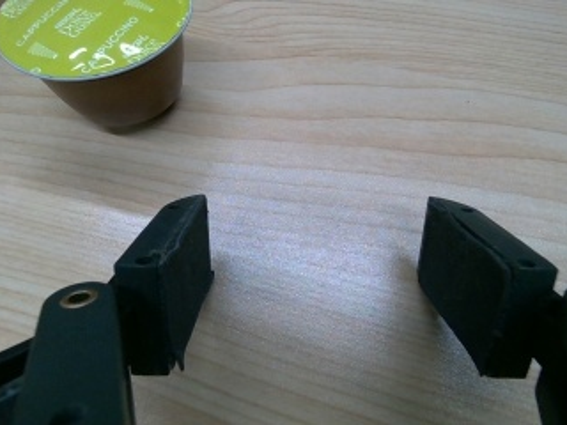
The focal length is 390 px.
How far off is the spot at (357, 402) from the spot at (55, 135)? [millimeters] No need to be exact.
125
how far behind the spot at (528, 399), depth-wise, is the spot at (557, 220)? [millimeters] No need to be exact.
24
How far back is the spot at (521, 54) relative to the spot at (475, 374), as seen by the camera? [millimeters] No need to be exact.
57
Depth-wise, which is further back, the spot at (55, 135) or the spot at (66, 91)?
spot at (55, 135)
From where this photo was taken, how far away is the spot at (357, 402)? [millimeters] No need to be exact.
91
Calculate the distance from the spot at (557, 220) to the spot at (521, 54). [millimeters] No need to be exact.
76
